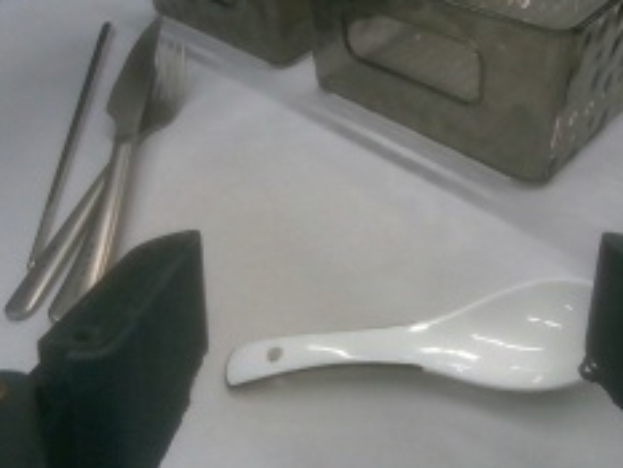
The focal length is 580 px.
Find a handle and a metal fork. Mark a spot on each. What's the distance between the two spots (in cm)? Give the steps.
Handle: pixel (268, 357), depth: about 20.9 cm
Metal fork: pixel (167, 94), depth: about 34.5 cm
Difference across the image: about 14.8 cm
Depth difference = 34.5 - 20.9 = 13.6 cm
Straight-line distance = sqrt(difference across the image^2 + depth difference^2) = sqrt(14.8^2 + 13.6^2) = 20.1 cm
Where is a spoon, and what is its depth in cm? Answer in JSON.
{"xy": [504, 343], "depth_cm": 21.0}
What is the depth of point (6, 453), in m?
0.06
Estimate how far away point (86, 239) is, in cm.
26.8
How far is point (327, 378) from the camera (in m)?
0.21
